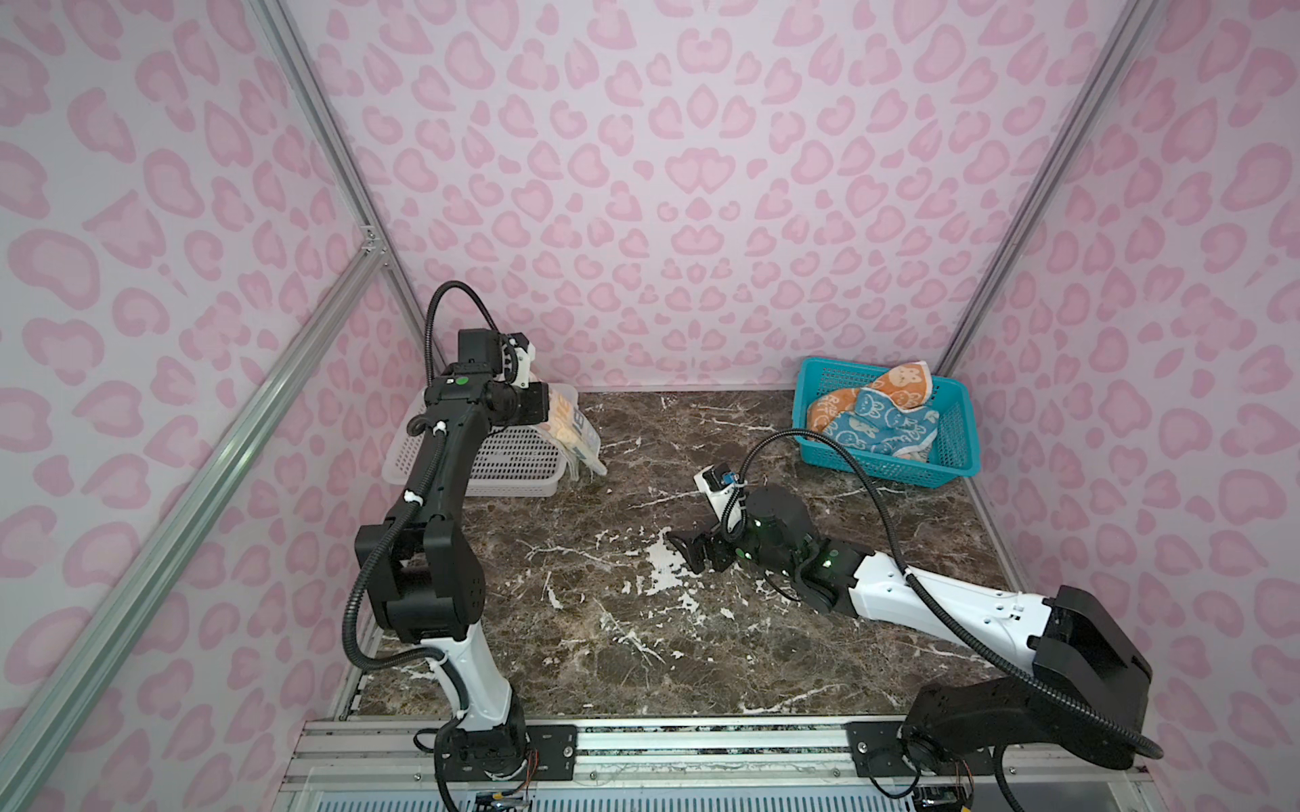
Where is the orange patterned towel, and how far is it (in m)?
(905, 386), 1.091 m
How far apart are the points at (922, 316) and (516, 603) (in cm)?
102.3
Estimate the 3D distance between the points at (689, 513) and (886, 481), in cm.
41.8
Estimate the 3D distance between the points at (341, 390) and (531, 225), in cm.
44.8
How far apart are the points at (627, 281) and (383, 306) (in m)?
0.48
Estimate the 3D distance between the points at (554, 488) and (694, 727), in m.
0.50
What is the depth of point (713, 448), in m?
1.11
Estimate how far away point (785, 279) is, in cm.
104.5
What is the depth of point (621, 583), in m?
0.92
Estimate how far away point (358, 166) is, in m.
0.86
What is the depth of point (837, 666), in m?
0.83
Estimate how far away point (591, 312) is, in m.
1.11
